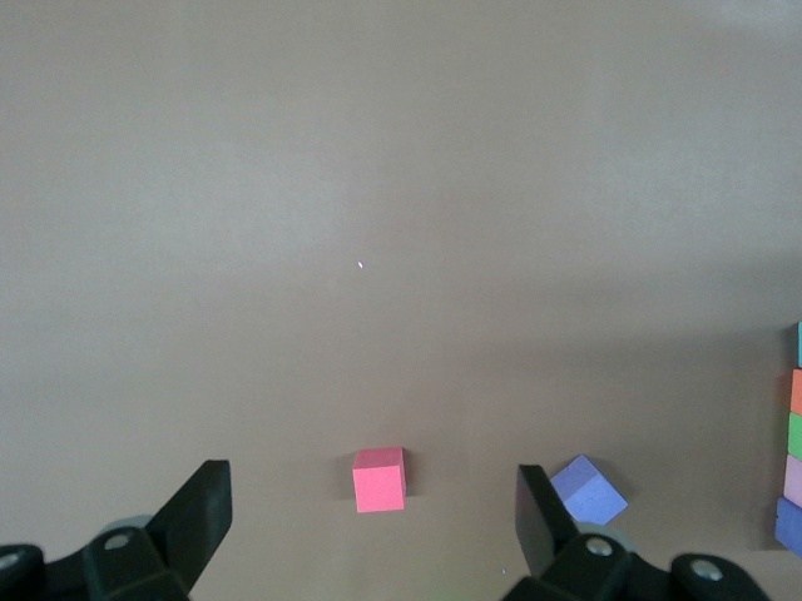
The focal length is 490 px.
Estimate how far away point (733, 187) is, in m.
0.613
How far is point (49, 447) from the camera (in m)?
0.682
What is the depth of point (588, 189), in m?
0.618
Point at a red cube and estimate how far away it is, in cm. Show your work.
Position in the image: (377, 478)
Endpoints: (376, 448), (381, 511)
Span in the image = sqrt((381 - 376)**2 + (511 - 448)**2) = 63 px
Actual span ~ 8.1 cm
Distance = focal length * actual span / span in the image = 490 * 8.1 / 63 = 63.0 cm
